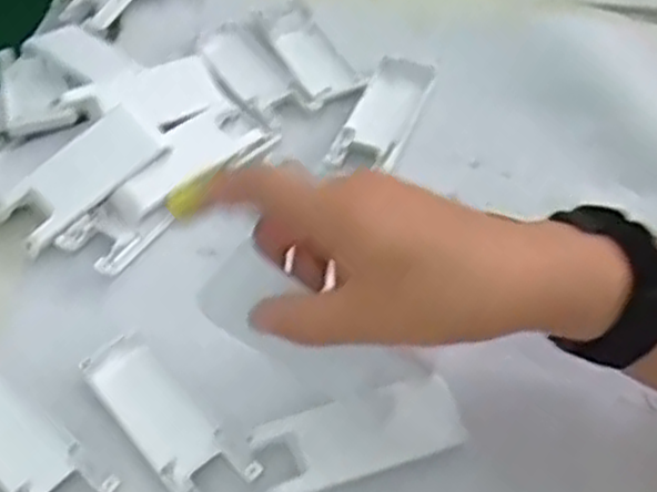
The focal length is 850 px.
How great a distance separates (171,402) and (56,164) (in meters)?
0.151

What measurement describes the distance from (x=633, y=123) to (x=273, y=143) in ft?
0.720

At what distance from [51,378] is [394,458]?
0.174 meters

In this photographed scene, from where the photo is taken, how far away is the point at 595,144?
52.4 centimetres

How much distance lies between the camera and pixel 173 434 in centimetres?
41.1

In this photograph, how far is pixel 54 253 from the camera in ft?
1.537

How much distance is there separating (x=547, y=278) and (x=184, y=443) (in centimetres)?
19.2

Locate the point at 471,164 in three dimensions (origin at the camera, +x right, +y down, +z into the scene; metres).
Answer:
(0.088, -0.050, 0.529)

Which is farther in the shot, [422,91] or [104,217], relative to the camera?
[422,91]

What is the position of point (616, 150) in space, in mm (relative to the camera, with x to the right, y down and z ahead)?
(174, -58, 520)

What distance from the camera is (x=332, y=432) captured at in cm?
40.5

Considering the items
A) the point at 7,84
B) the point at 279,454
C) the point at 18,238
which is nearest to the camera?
the point at 279,454

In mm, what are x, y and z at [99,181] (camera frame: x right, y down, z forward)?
(-129, -36, 477)

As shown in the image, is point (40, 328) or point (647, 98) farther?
point (647, 98)

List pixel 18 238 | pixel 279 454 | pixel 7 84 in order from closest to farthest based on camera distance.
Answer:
1. pixel 279 454
2. pixel 18 238
3. pixel 7 84

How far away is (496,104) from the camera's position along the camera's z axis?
0.540 meters

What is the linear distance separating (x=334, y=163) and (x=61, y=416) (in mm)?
210

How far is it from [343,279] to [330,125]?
21.7 cm

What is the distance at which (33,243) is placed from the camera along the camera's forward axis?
18.38 inches

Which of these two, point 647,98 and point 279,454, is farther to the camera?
point 647,98

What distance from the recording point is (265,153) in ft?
1.685

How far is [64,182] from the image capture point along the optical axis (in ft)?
1.547

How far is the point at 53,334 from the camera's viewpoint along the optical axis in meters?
0.437
